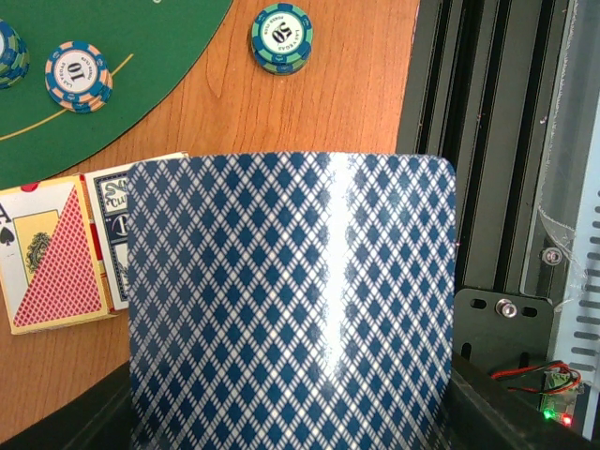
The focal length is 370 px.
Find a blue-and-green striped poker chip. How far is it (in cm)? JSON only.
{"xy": [279, 41], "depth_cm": 24.0}
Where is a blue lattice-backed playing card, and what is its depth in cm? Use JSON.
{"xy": [292, 274], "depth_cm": 6.1}
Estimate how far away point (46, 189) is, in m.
0.23
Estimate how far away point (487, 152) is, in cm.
25.2
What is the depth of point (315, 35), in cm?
25.0
